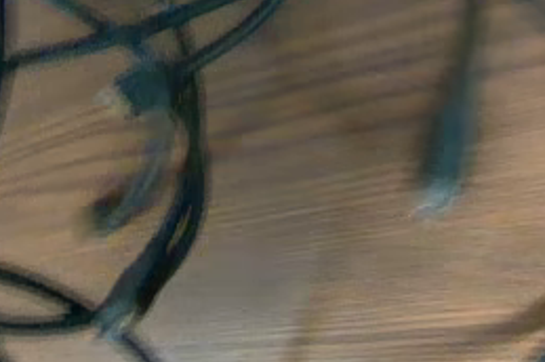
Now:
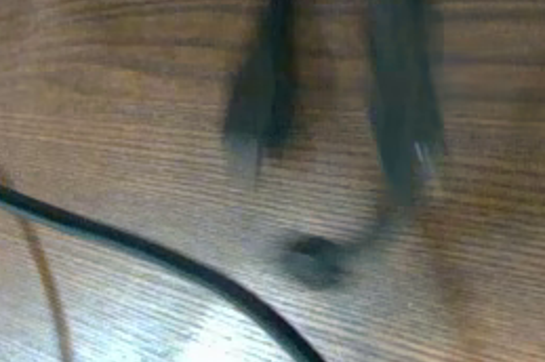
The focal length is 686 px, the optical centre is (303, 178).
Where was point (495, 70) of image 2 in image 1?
[290, 124]
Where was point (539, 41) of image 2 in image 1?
[310, 99]
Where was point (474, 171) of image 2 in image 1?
[293, 194]
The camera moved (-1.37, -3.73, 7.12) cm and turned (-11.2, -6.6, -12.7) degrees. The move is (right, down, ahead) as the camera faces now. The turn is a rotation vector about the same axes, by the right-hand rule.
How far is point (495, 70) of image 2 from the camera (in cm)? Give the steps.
Same point in image 1: (290, 124)
Lens distortion: small
Corrected for the turn = (290, 124) rotated by (11.2, 6.6, 12.7) degrees = (398, -7)
Shift in x = 398 − 495 = -97 px
Pixels from centre = 398 − 303 = 95 px
Depth = (focal length × move right − pixels from centre × move ahead) ÷ shift = (686 × (-1.37) − 95 × 7.12) ÷ (-97) = (-939.82 − 676.4) ÷ (-97) = -1616.22 ÷ (-97) = 16.7 cm
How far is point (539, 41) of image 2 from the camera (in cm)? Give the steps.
Same point in image 1: (310, 99)
Lens distortion: small
Corrected for the turn = (310, 99) rotated by (11.2, 6.6, 12.7) degrees = (425, -30)
Shift in x = 425 − 539 = -114 px
Pixels from centre = 425 − 303 = 122 px
Depth = (focal length × move right − pixels from centre × move ahead) ÷ shift = (686 × (-1.37) − 122 × 7.12) ÷ (-114) = (-939.82 − 868.64) ÷ (-114) = -1808.46 ÷ (-114) = 15.9 cm
